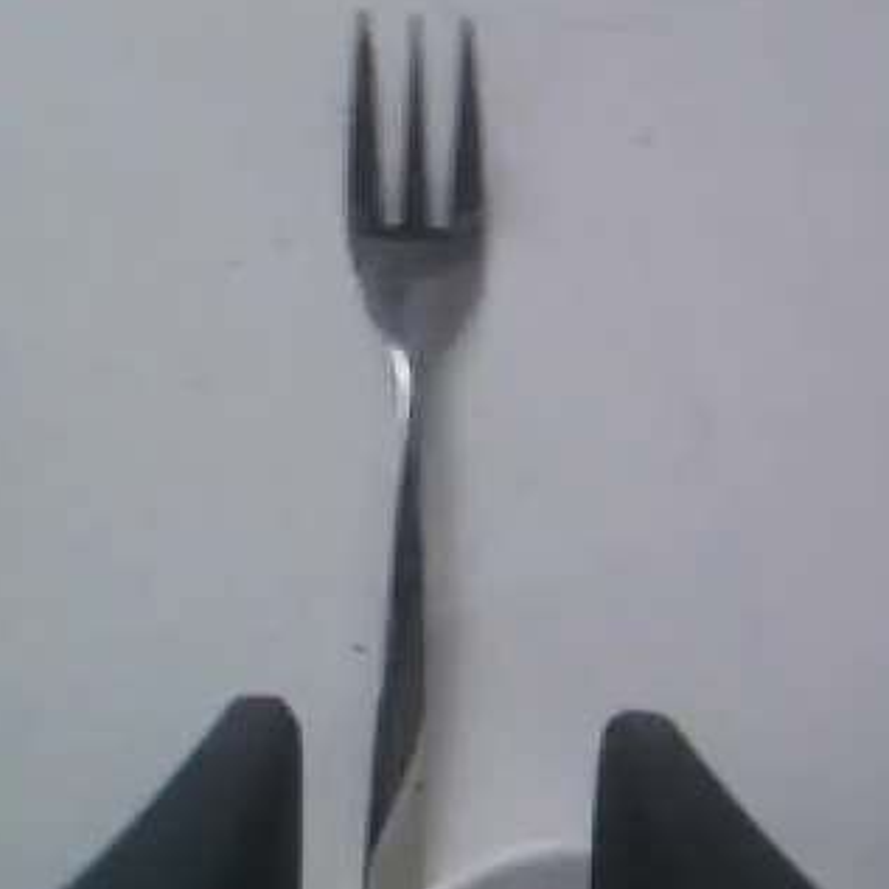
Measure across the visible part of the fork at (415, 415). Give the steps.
Physical size ≈ 14.3 cm
Opposite edges: (415, 18), (415, 837)
Size in pixels = 837 − 18 = 819 px
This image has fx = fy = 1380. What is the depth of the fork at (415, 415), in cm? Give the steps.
Depth = focal length × physical size ÷ size in pixels = 1380 × 14.3 ÷ 819 = 24.1 cm
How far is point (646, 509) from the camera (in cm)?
24.5
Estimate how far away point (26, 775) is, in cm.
24.3
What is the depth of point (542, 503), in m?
0.24
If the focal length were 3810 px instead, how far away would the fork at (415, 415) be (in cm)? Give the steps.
Depth = focal length × physical size ÷ size in pixels = 3810 × 14.3 ÷ 819 = 66.5 cm
